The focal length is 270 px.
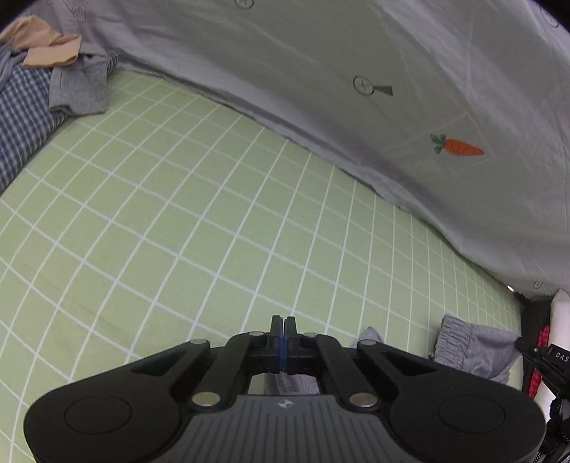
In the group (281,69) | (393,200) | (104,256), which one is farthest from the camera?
(393,200)

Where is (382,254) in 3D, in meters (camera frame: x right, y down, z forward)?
(0.127, -0.005, 0.324)

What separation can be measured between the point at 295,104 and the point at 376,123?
0.370 feet

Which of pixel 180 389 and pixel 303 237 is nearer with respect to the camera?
pixel 180 389

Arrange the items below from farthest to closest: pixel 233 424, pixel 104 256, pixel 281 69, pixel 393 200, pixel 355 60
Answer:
1. pixel 393 200
2. pixel 281 69
3. pixel 355 60
4. pixel 104 256
5. pixel 233 424

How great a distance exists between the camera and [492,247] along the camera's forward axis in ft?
1.152

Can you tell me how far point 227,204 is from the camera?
0.260 metres

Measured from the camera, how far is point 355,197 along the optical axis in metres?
0.349

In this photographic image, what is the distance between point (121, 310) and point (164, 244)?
7.0cm

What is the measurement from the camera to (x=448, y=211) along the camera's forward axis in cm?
34.6

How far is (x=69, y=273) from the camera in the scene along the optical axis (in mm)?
168

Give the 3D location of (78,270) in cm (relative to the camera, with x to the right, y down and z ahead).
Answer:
(-17.2, 1.0, 17.3)

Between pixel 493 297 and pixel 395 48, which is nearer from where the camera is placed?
pixel 395 48

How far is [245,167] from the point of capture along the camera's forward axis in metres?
0.291

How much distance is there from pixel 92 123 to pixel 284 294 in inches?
12.10

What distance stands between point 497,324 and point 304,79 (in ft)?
1.858

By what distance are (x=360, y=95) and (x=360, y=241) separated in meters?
0.182

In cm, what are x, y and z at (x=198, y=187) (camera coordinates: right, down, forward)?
(-8.7, -7.2, 25.5)

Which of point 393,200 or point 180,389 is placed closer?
point 180,389

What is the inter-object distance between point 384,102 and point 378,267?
0.201m

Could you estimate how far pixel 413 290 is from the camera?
1.055 feet

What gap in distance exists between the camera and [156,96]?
11.37 inches

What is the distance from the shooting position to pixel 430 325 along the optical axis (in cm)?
30.9
